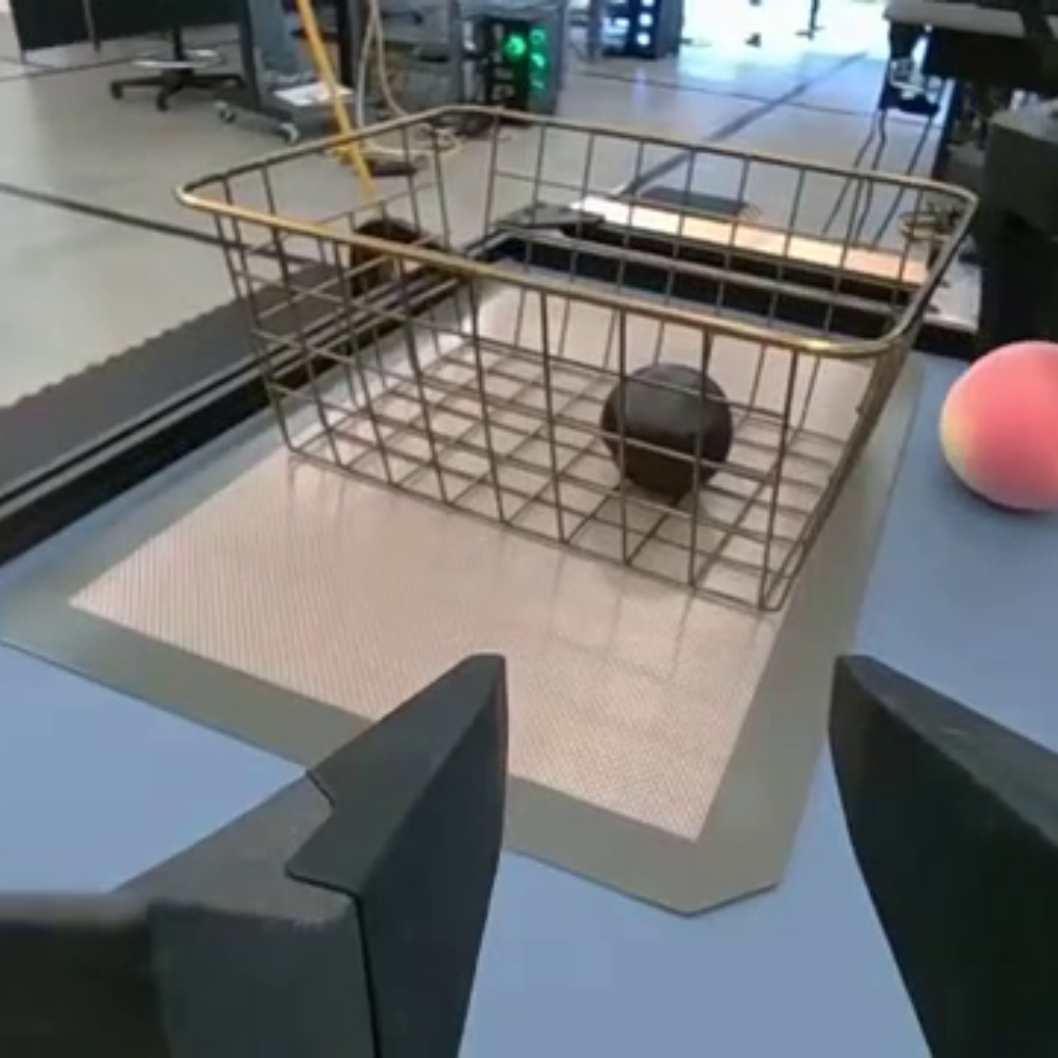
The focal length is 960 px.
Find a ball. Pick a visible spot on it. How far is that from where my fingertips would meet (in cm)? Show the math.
Where the fingertips would meet: pixel (666, 705), depth ≈ 11.0 cm
Ball: pixel (1024, 395), depth ≈ 41.6 cm
Ahead = object depth − fingertip depth = 41.6 − 11.0 = 30.6 cm
Right of the fingertips ≈ 18.6 cm
Down from the fingertips ≈ -8.2 cm
Total distance = √(ahead² + right² + down²) = √(30.6² + 18.6² + (-8.2)²) = 36.7 cm
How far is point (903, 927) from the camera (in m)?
0.09
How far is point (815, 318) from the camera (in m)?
0.63
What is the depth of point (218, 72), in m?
4.92
